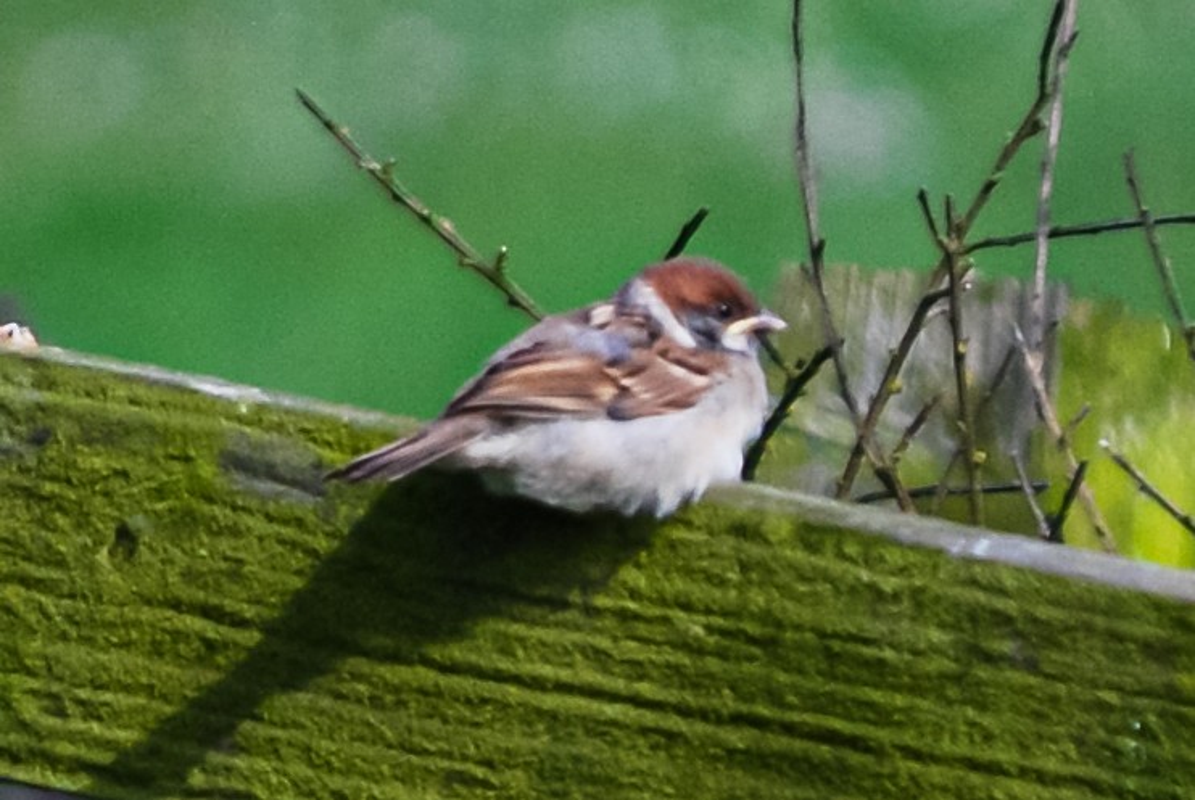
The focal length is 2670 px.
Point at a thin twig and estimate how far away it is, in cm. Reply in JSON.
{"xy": [962, 366], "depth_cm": 73.1}
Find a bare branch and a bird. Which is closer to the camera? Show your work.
Bare branch: pixel (427, 214), depth ≈ 78.8 cm
Bird: pixel (609, 401), depth ≈ 67.5 cm
Comparison: 67.5 < 78.8
Closer to the camera: bird
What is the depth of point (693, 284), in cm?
81.6
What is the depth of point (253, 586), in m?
0.53
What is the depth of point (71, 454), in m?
0.53
